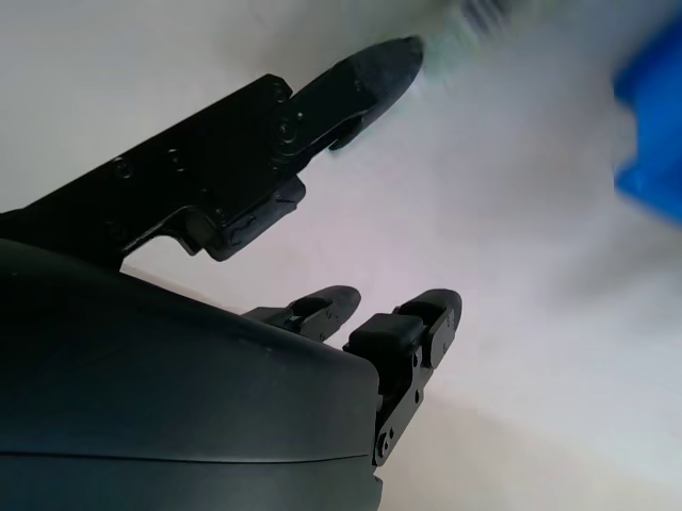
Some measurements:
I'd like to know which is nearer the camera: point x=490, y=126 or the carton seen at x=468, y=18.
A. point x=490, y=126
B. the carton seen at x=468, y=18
B

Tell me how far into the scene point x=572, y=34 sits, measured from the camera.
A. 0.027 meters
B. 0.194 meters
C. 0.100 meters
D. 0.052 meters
B

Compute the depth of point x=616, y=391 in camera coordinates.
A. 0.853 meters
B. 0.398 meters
B

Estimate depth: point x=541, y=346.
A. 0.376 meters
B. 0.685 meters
A

